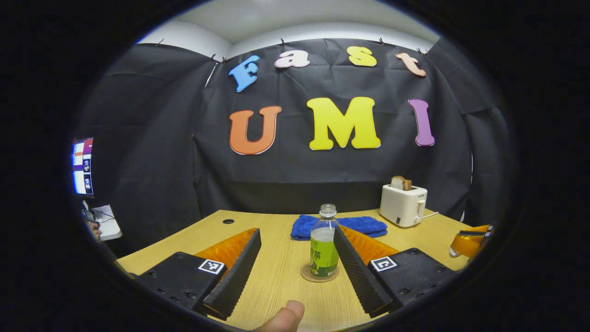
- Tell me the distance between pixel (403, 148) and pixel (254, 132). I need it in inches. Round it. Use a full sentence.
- The actual distance between pixel (403, 148) and pixel (254, 132) is close to 28 inches.
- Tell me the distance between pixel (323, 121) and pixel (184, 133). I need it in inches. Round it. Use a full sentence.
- The actual distance between pixel (323, 121) and pixel (184, 133) is close to 30 inches.
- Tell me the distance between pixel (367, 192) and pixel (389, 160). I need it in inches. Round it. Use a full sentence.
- The actual distance between pixel (367, 192) and pixel (389, 160) is close to 8 inches.
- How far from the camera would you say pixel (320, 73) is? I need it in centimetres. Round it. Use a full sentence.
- Pixel (320, 73) appears at a camera distance of 61 centimetres.
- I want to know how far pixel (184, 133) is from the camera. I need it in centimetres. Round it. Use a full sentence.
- Pixel (184, 133) sits 63 centimetres from the camera.
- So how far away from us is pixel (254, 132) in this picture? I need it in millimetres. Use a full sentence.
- The depth of pixel (254, 132) is 664 millimetres.
